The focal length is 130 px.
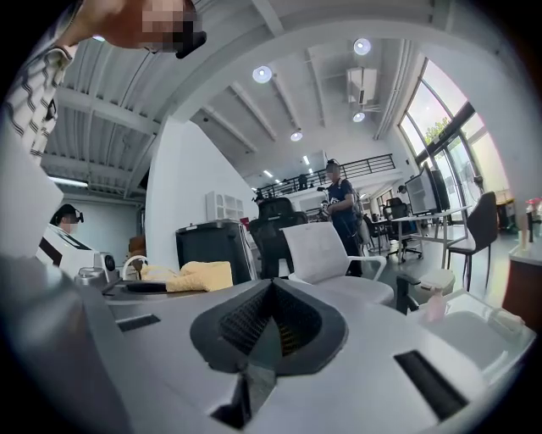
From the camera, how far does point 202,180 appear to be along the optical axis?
8.001 ft

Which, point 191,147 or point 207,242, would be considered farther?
point 191,147

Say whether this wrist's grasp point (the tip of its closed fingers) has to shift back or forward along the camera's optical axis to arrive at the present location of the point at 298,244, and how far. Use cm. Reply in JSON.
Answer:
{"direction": "forward", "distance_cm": 76.0}

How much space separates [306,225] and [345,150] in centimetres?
638.5

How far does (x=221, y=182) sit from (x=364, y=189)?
6356 millimetres

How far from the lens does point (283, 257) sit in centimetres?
104.3

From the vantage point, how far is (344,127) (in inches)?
205.49

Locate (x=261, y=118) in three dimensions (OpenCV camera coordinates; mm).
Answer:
(-485, -4477, 5001)

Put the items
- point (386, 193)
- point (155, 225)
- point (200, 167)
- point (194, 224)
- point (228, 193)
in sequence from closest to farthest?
point (155, 225)
point (194, 224)
point (200, 167)
point (228, 193)
point (386, 193)

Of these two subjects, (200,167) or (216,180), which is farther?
(216,180)

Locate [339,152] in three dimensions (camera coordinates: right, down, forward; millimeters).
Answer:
(3316, -3164, 5506)

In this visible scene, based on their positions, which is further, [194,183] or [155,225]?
[194,183]

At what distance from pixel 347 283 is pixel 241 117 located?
22.081ft

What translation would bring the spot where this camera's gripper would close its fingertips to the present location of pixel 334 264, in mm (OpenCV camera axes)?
(478, 310, 761)

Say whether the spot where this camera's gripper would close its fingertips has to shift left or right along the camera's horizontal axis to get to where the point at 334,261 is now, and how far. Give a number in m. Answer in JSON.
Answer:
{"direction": "right", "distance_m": 0.478}

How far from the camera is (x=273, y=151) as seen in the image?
6.491m

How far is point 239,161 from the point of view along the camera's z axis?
6.571 metres

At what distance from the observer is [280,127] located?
5802 millimetres

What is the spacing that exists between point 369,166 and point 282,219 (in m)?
6.206

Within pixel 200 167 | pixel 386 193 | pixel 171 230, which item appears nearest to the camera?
pixel 171 230

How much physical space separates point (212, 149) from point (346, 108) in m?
5.945

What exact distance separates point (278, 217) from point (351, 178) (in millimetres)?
5849

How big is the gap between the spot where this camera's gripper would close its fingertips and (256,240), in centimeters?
103.4

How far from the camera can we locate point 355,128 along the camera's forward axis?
16.225 feet

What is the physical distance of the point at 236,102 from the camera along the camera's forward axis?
414.2 centimetres

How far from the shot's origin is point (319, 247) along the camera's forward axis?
0.907 meters

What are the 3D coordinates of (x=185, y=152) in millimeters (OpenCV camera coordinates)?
(-1708, -1263, 2082)
